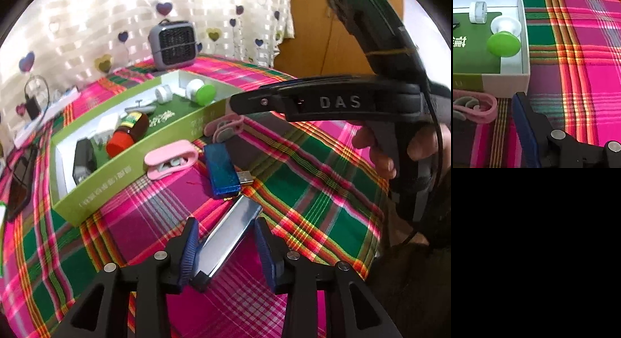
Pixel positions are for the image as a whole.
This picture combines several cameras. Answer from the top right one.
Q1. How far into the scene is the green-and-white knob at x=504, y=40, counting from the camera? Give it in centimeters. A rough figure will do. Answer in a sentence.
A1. In this image, the depth of the green-and-white knob at x=504, y=40 is roughly 18 centimetres.

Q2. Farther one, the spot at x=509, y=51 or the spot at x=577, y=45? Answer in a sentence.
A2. Of the pair the spot at x=509, y=51 and the spot at x=577, y=45, the one farther out is the spot at x=577, y=45.

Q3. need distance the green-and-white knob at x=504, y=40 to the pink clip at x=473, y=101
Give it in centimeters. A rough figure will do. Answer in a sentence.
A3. The 3D distance between the green-and-white knob at x=504, y=40 and the pink clip at x=473, y=101 comes to 7 centimetres.

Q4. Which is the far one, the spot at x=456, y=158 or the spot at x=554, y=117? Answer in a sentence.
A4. Measured from the camera, the farther of the spot at x=456, y=158 and the spot at x=554, y=117 is the spot at x=554, y=117.

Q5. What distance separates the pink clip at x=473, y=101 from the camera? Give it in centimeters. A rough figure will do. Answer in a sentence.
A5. The pink clip at x=473, y=101 is at a depth of 16 centimetres.

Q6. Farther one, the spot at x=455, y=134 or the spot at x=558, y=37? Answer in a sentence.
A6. Of the spot at x=455, y=134 and the spot at x=558, y=37, the more distant from the viewpoint is the spot at x=558, y=37.

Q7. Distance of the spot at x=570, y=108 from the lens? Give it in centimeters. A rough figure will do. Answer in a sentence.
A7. The depth at the spot at x=570, y=108 is 18 centimetres.

